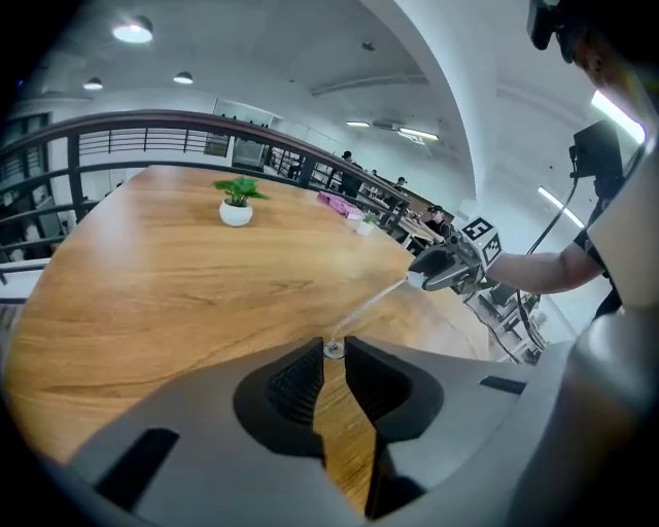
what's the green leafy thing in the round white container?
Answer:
a small potted plant
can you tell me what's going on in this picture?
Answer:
a gripper is reaching over a wooden table with a small potted plant on it, while a person at the right holds another gripper device, in a bright indoor space with railings and people in the background.
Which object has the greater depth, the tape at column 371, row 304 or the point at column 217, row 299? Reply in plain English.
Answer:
It would be the tape at column 371, row 304.
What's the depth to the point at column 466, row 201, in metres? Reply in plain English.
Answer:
3.416 m from the camera.
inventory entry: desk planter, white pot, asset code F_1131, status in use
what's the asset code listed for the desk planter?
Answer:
the asset code for the desk planter is F_1131.
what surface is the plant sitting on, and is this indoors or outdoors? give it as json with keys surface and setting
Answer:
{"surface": "wooden table", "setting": "indoors"}
